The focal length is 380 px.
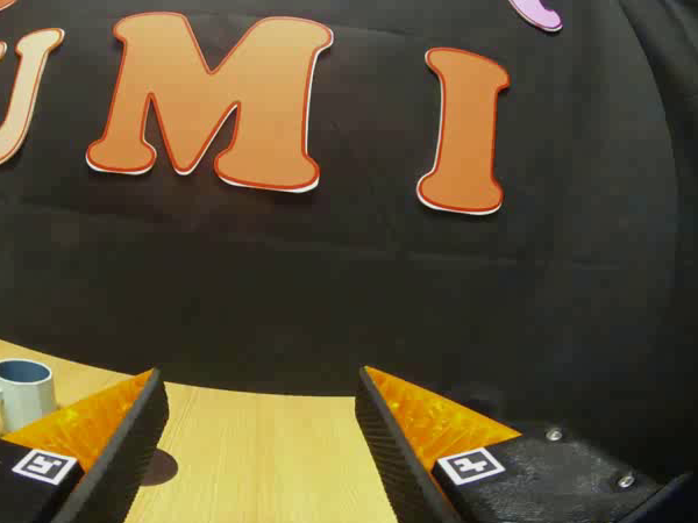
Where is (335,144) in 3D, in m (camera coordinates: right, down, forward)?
(-0.014, -0.181, 0.491)

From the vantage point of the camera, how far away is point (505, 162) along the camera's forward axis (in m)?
0.536

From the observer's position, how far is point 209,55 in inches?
17.31

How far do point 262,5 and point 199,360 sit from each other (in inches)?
25.64

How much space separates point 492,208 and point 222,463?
1.746ft

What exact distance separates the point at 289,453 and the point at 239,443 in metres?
0.063

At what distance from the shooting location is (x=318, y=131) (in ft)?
1.585

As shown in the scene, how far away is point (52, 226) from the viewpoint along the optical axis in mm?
453

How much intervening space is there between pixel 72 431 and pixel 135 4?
2.269ft

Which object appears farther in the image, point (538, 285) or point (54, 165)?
point (538, 285)

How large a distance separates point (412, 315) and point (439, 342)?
0.079m

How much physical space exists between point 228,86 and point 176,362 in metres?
0.488

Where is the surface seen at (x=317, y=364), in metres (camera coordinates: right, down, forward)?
(-0.043, 0.184, 0.569)

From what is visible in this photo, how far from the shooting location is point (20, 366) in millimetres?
281

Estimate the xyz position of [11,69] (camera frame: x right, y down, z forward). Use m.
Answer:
(-0.597, -0.390, 0.377)

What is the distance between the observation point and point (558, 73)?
20.64 inches

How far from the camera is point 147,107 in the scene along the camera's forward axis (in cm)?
44.0

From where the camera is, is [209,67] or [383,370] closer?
[209,67]

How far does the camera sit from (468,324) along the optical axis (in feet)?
1.941

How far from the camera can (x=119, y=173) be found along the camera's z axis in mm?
456

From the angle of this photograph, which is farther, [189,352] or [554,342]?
[554,342]
